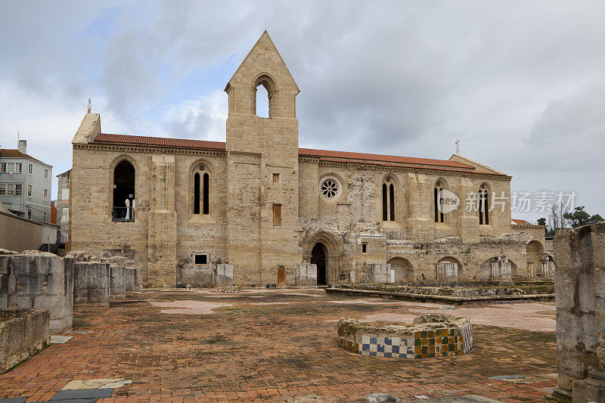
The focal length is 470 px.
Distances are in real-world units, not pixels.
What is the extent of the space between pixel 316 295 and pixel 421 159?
24992 mm

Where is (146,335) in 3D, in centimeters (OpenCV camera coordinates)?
(-301, 258, 898)

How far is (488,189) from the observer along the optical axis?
141ft

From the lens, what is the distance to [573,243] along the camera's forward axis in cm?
460

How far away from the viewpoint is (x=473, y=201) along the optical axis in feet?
134

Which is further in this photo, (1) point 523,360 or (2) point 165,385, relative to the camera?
(1) point 523,360

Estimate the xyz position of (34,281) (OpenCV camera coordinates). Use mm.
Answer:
(-4906, 1467, 8531)

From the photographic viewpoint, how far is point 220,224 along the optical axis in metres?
33.2

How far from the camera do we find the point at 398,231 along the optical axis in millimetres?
38344

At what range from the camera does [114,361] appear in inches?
259

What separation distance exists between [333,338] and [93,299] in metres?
7.82

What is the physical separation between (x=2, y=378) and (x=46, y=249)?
125ft

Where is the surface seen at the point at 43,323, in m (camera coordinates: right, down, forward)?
(-4.14, 1.95, 7.45)

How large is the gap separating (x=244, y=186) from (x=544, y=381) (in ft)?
94.8

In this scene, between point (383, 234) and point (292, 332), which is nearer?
point (292, 332)

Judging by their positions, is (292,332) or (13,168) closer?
(292,332)

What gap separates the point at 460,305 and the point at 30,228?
35.0 m

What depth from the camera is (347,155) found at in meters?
40.4

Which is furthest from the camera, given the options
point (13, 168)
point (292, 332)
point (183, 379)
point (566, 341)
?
point (13, 168)

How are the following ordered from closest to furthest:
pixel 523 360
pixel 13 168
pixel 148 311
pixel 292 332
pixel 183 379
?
pixel 183 379 < pixel 523 360 < pixel 292 332 < pixel 148 311 < pixel 13 168

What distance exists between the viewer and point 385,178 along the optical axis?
39.1 m

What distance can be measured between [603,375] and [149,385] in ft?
15.0

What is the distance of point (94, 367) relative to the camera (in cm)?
623
